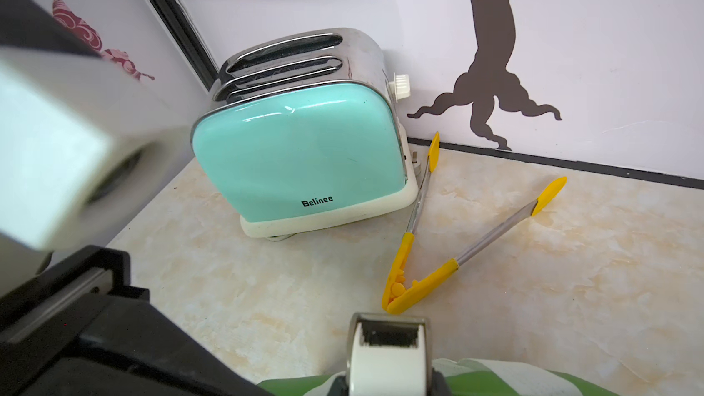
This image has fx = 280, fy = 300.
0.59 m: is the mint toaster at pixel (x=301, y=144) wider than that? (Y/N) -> N.
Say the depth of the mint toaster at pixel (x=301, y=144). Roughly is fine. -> I'd estimate 33 cm.
